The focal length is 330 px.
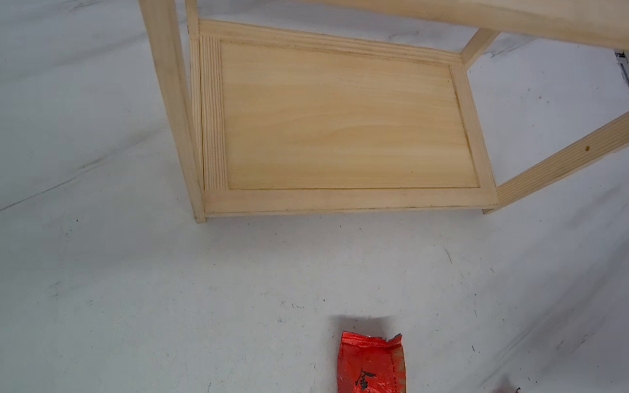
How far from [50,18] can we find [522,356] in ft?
1.722

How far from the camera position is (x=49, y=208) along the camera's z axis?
247 mm

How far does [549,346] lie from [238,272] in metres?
0.318

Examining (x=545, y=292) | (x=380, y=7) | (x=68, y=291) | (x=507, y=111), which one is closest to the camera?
(x=380, y=7)

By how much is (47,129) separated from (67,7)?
0.383 ft

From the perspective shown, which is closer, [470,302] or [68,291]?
[68,291]

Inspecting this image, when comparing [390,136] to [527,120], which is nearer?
[390,136]

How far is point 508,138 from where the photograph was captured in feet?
1.340

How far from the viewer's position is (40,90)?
27.8 centimetres

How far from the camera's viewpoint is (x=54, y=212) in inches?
9.71

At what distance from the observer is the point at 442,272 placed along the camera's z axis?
12.61 inches

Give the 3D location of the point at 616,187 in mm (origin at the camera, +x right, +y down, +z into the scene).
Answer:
(389, -8, 436)

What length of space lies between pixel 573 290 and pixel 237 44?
0.425m

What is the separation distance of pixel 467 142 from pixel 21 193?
40.1cm

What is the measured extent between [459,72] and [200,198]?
0.313 meters

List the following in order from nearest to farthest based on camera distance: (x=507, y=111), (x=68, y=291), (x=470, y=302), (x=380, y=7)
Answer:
(x=380, y=7) < (x=68, y=291) < (x=470, y=302) < (x=507, y=111)

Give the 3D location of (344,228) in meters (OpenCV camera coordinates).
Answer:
(0.028, 0.030, 0.308)

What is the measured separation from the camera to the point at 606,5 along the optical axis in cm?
13.5

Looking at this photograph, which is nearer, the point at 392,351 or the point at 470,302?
the point at 392,351

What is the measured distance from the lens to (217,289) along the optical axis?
258 mm

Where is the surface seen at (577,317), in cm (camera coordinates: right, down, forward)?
(28.2, 12.3, 34.7)

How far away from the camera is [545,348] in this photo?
1.059 feet

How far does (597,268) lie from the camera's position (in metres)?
0.379
